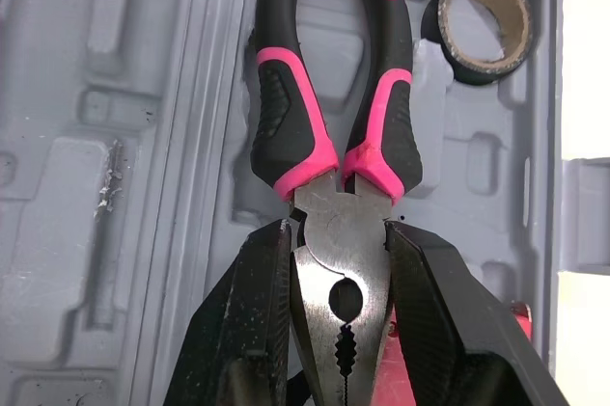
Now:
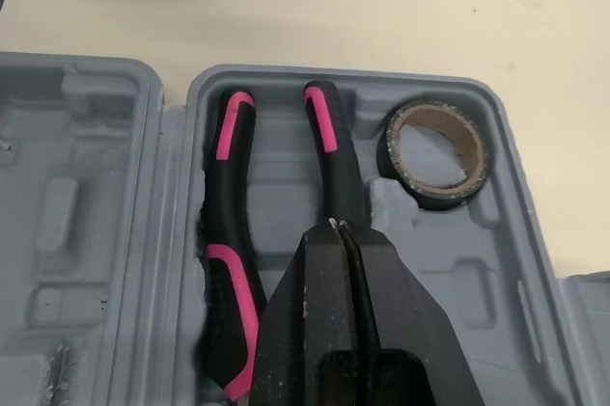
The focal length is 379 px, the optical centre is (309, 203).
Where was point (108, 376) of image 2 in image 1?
[161, 169]
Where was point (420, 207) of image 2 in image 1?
[454, 77]
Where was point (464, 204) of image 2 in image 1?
[495, 83]
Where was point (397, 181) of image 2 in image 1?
[439, 46]
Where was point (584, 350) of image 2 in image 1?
[566, 220]
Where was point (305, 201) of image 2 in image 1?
[347, 50]
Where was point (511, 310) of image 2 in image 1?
[512, 183]
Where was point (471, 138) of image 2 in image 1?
[520, 16]
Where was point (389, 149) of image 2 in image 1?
[439, 12]
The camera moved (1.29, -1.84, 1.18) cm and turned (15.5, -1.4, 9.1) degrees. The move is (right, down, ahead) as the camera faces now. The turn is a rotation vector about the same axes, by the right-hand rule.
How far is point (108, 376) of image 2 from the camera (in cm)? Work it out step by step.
In image 1: (161, 169)
Lens distortion: small
With the camera's turn undone = (161, 169) rotated by (-15.5, 1.4, -9.1) degrees = (173, 295)
Parallax in y = 295 - 376 = -81 px
Pixels from centre = 295 - 203 = 92 px
Depth = (focal length · move down - pixels from centre · move ahead) / parallax = (379 · (-1.84) - 92 · 1.18) / (-81) = (-697.36 - 108.56) / (-81) = -805.92 / (-81) = 9.9 cm
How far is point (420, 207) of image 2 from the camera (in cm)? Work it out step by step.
In image 1: (454, 77)
Lens distortion: small
With the camera's turn undone = (454, 77) rotated by (-15.5, 1.4, -9.1) degrees = (443, 162)
Parallax in y = 162 - 207 = -45 px
Pixels from centre = 162 - 203 = -41 px
Depth = (focal length · move down - pixels from centre · move ahead) / parallax = (379 · (-1.84) - (-41) · 1.18) / (-45) = (-697.36 - (-48.38)) / (-45) = -648.98 / (-45) = 14.4 cm
